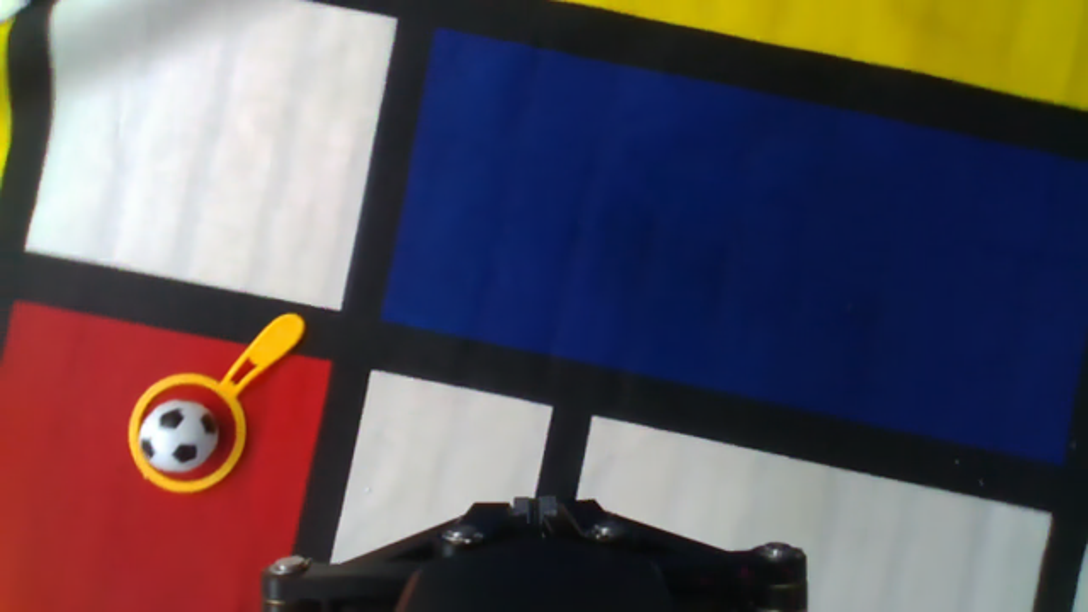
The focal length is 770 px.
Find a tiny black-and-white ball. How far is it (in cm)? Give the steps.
Pixel: (179, 430)
Endpoints: (179, 400), (179, 471)
Apparent span = 471 − 400 = 71 px
Real span ≈ 3.5 cm
Depth = focal length × real span ÷ apparent span = 770 × 3.5 ÷ 71 = 38.0 cm
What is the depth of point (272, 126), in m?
0.406
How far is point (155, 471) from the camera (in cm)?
39.7
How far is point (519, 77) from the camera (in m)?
0.407
